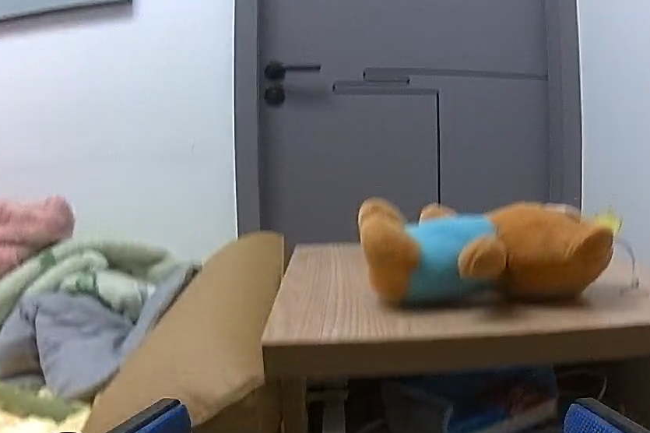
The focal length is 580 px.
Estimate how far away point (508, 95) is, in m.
1.525
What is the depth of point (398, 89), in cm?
146.9
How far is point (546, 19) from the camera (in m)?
1.494
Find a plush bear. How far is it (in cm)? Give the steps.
Pixel: (524, 249)
Edge pixels: (363, 251), (611, 257)
Span in pixels = √((611 − 363)² + (257 − 251)²) = 248 px
Actual span ≈ 18.5 cm
Depth = focal length × actual span / span in pixels = 580 × 18.5 / 248 = 43.3 cm
